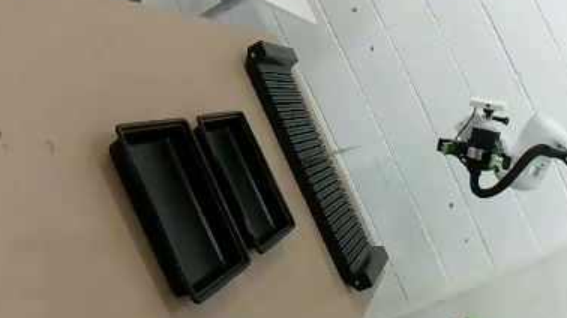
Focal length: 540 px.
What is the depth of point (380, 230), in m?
2.168
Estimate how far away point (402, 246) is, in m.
2.149
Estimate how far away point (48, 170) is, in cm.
43.0
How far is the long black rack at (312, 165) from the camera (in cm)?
96.9
